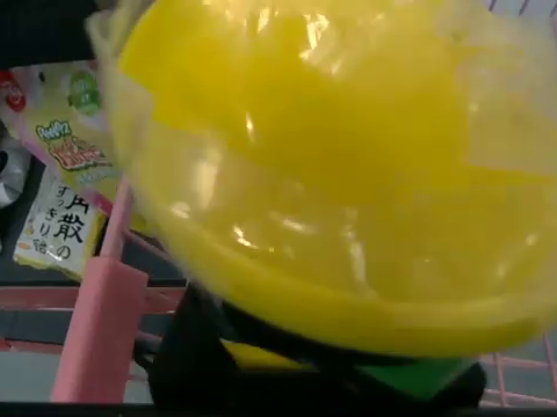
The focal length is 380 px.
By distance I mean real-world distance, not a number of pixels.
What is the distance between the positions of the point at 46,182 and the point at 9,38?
0.625 feet

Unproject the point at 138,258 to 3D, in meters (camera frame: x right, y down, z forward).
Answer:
(-0.158, 0.057, 0.424)

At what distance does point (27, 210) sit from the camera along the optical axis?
52.6cm

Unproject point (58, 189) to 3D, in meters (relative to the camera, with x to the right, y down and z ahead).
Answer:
(-0.283, -0.024, 0.478)

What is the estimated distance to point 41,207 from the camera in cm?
47.1

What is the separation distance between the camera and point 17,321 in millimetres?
953

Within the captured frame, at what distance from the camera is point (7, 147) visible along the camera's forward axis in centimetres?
55.4

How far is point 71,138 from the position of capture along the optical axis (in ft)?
1.013

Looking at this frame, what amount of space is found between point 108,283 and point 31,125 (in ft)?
0.826

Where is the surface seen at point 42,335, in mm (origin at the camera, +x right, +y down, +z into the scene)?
(-587, 317, 920)

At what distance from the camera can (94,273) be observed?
0.154 meters

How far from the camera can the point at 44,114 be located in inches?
12.30

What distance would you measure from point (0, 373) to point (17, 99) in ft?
3.164

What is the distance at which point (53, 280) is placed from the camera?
0.450m

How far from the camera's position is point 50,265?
448 mm

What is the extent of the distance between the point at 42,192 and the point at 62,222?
0.225 feet

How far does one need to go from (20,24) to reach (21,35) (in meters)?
0.017

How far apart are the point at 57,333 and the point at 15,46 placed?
2.252 ft
